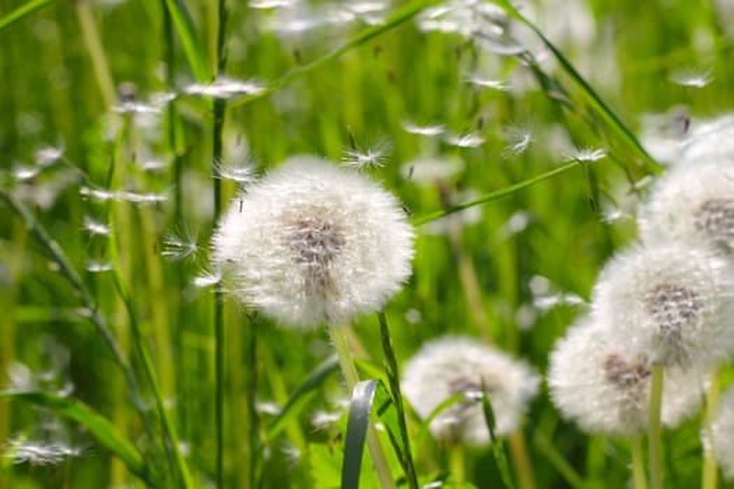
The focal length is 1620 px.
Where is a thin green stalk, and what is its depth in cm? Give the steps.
Location: (495, 194)
Edges: (414, 224), (578, 164)
Span in the image = √((578 - 414)² + (224 - 164)²) = 175 px
Real span ≈ 4.0 cm
Depth = focal length · real span / span in the image = 1620 · 4.0 / 175 = 37.0 cm
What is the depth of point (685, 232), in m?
0.414
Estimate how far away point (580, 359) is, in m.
0.420
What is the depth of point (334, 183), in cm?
36.3
